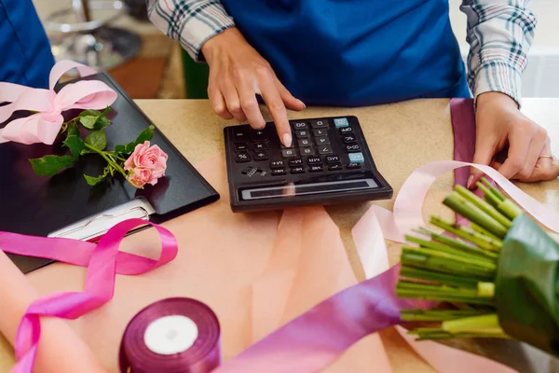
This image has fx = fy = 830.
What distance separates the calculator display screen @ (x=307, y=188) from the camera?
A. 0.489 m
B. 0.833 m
B.
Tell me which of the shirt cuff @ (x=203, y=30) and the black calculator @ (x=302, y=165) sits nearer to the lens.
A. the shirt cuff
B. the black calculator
B.
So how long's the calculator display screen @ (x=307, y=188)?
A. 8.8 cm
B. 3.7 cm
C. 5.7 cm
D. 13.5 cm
D.
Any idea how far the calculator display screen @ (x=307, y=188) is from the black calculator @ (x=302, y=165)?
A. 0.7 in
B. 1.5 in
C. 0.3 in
B.
